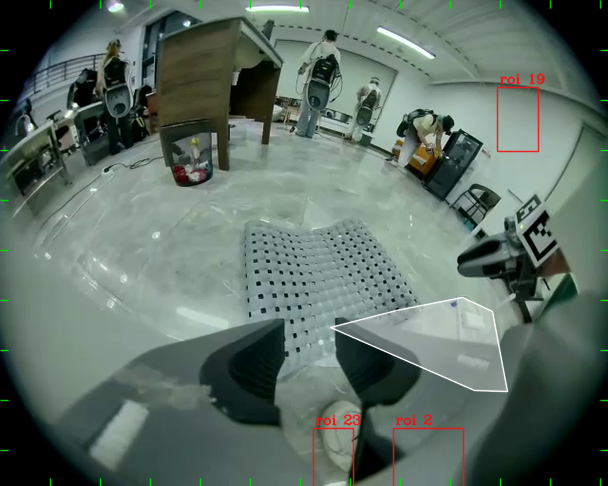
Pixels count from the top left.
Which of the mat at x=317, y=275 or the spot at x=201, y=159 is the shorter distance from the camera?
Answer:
the mat at x=317, y=275
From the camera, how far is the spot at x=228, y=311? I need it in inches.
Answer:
roughly 10.2 inches
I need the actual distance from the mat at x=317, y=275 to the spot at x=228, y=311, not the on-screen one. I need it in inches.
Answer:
roughly 8.8 inches
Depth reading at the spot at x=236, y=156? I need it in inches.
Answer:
roughly 32.3 inches
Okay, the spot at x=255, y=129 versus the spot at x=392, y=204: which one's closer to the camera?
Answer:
the spot at x=392, y=204
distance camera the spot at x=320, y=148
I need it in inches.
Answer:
roughly 57.1 inches
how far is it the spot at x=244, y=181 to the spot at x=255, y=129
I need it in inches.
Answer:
roughly 74.1 inches
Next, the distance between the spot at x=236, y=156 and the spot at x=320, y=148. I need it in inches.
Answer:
roughly 40.7 inches
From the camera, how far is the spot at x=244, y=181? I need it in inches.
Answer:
roughly 23.8 inches
